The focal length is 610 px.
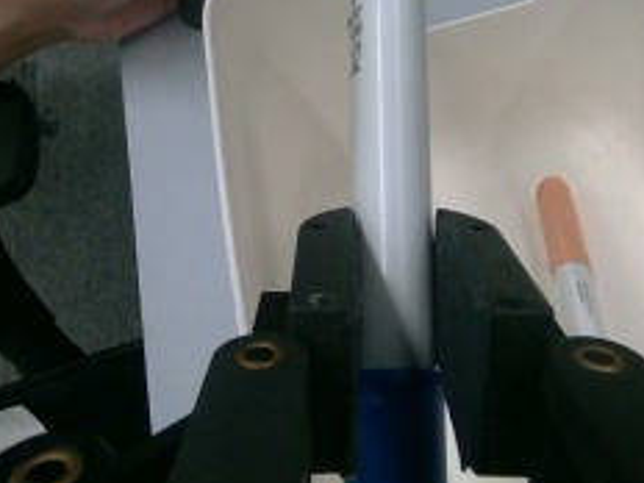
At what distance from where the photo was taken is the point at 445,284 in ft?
0.30

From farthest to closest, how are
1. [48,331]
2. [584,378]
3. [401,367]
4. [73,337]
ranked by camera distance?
1. [73,337]
2. [48,331]
3. [401,367]
4. [584,378]

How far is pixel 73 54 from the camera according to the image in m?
1.40

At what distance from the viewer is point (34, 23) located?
0.34 m

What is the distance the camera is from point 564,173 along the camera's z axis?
291 millimetres

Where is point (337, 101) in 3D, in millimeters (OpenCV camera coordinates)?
(7, -63, 269)

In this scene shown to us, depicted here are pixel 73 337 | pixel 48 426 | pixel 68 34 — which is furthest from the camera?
pixel 73 337

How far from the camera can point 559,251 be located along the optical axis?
266mm

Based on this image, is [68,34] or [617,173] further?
[68,34]

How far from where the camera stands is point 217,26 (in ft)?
0.62

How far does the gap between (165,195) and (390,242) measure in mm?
261

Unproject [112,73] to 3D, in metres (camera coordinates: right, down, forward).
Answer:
(-0.474, -0.380, 1.354)

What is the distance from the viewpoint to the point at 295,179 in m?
0.26

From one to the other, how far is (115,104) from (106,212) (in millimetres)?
275

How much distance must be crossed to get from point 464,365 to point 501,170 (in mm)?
235

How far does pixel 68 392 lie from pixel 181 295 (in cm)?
16.1

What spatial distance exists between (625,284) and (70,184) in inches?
45.91

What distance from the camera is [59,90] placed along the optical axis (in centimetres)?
135.3

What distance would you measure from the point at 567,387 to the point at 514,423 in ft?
0.04

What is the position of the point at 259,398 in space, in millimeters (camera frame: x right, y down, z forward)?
(-6, 16, 62)

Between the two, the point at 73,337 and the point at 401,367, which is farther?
the point at 73,337

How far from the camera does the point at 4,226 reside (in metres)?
1.21

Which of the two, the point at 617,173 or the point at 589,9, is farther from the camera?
the point at 617,173
